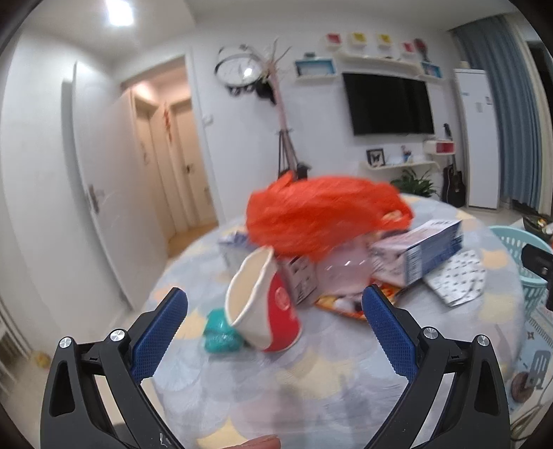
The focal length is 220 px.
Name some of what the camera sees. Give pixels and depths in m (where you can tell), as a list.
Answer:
- clear plastic cup (343, 270)
- dotted paper (456, 280): 0.186 m
- teal wad (219, 333): 0.183 m
- orange plastic bag (322, 217): 0.200 m
- round table (311, 383): 0.135 m

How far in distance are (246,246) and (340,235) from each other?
0.346ft

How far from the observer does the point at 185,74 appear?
251.4cm

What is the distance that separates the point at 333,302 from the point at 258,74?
1.890 m

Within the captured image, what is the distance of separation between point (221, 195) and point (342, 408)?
1883mm

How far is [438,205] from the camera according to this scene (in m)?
0.381

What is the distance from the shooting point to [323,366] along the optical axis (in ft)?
0.486

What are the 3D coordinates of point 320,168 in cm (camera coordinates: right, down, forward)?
(38.8, -49.1, 184.6)

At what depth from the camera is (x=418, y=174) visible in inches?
75.83

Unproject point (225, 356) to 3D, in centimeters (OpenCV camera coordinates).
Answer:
(-4.9, 12.6, 17.7)

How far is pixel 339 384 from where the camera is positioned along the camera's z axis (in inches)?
4.99

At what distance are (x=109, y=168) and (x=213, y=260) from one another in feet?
5.314

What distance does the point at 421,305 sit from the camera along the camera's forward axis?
6.94 inches

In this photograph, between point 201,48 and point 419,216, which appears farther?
point 201,48

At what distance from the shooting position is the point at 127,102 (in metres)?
1.618

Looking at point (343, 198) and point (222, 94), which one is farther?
point (222, 94)

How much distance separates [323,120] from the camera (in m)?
1.717

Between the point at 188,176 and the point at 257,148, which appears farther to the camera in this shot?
the point at 188,176
